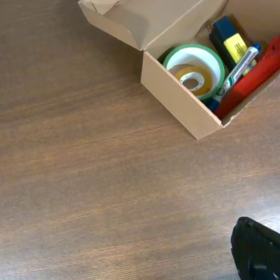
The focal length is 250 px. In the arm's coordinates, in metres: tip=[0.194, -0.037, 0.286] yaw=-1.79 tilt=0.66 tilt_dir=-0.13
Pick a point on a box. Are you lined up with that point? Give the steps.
Box: pixel (181, 105)
Where the gripper would land if lowered vertically: (123, 201)
Offset right in the picture ≈ 0.081 m
Offset up in the picture ≈ 0.134 m
Picture right, in the arm's axes = (cos(yaw), sin(yaw)) = (cos(-1.79), sin(-1.79)) = (-0.217, -0.976)
Picture up, in the arm's axes = (-sin(yaw), cos(yaw)) = (0.976, -0.217)
Move = offset right * picture right + offset up * picture up = 0.081 * (-0.217, -0.976) + 0.134 * (0.976, -0.217) = (0.113, -0.108) m
Target = tip + move = (0.194, -0.037) + (0.113, -0.108) = (0.307, -0.145) m
Distance to move = sqrt(0.113^2 + (-0.108)^2) = 0.156 m
Lined up (within 0.02 m)? 0.156 >= 0.02, so no
